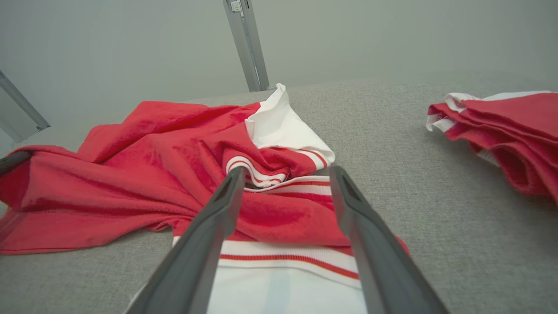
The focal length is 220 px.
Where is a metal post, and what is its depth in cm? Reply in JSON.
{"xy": [246, 43], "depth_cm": 64.3}
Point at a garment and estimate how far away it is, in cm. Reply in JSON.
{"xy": [130, 174], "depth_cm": 22.5}
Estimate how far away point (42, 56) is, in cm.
73.2
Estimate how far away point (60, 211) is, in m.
0.22
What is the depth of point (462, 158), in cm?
18.7
